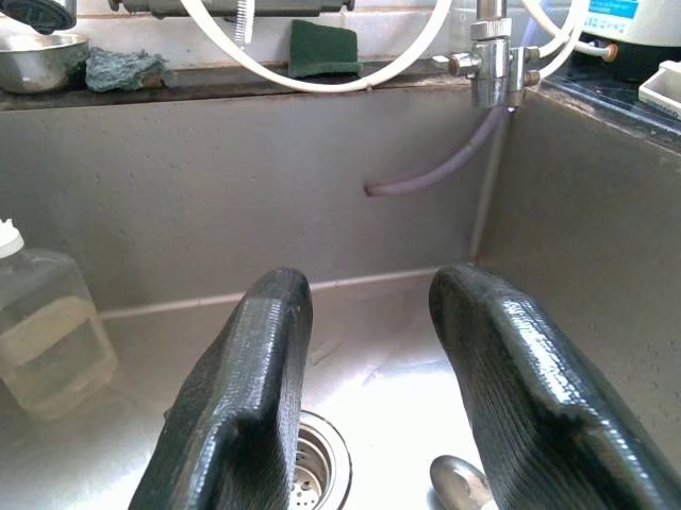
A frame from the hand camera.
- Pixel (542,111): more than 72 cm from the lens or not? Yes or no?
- No.
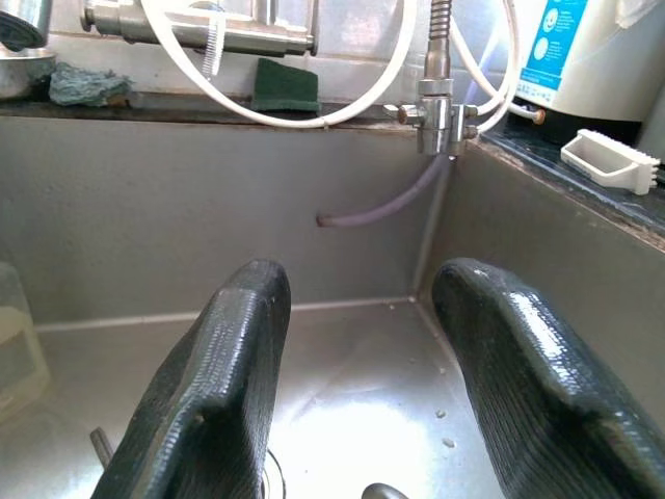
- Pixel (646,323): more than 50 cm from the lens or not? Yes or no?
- No.
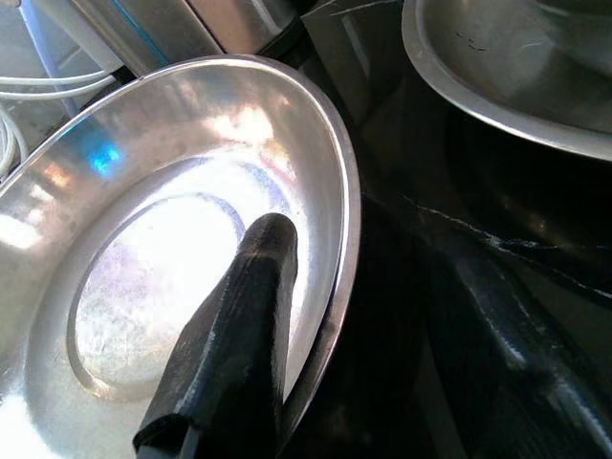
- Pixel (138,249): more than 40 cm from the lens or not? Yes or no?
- No.
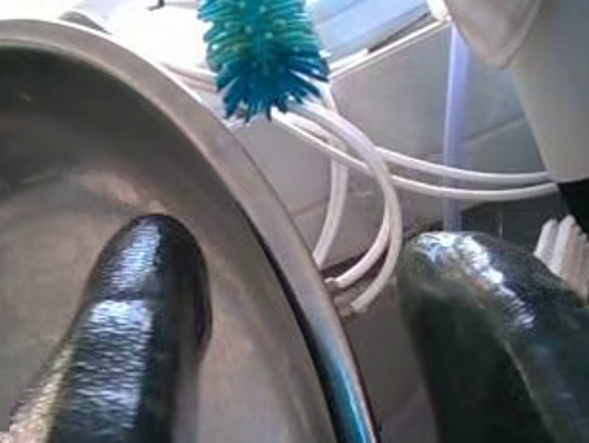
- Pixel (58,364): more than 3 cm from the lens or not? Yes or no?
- Yes.
